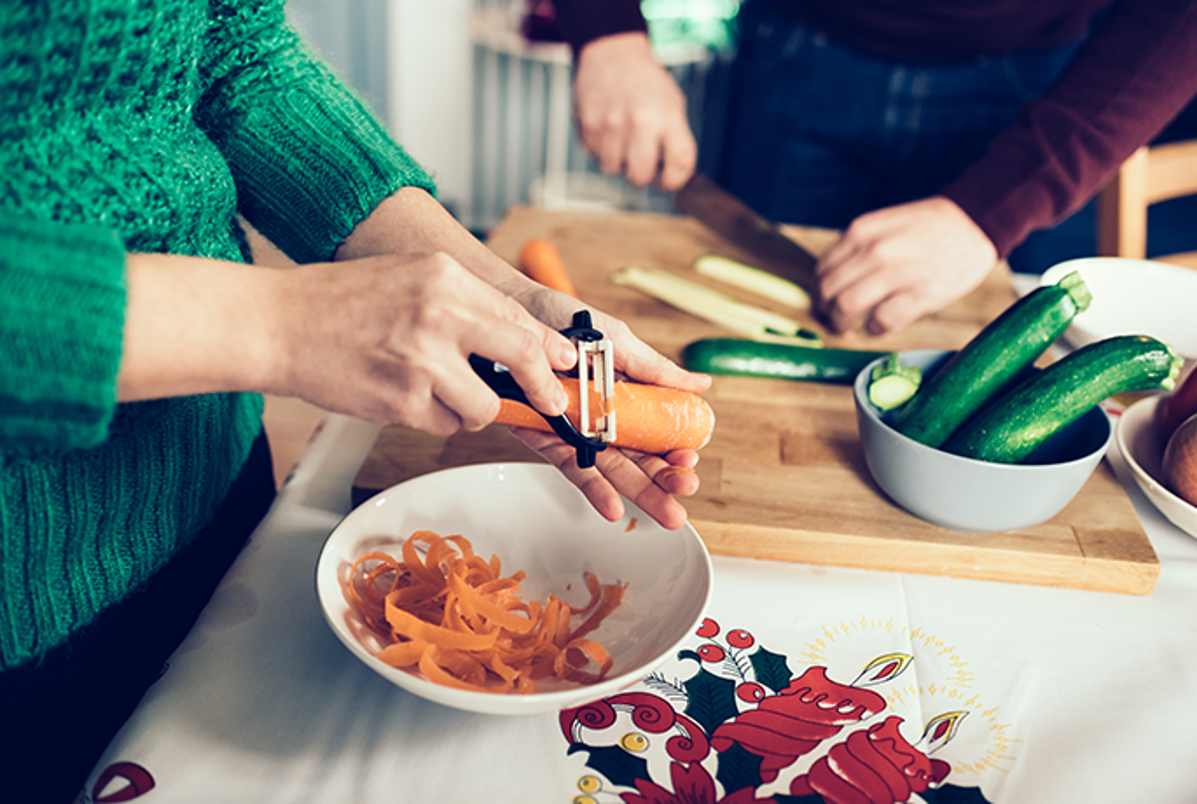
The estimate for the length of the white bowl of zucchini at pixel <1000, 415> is 18.0 cm.
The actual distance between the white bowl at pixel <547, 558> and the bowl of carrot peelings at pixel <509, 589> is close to 5.3 cm.
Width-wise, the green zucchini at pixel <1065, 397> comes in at 3.3 cm.
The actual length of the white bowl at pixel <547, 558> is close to 19.9 cm.
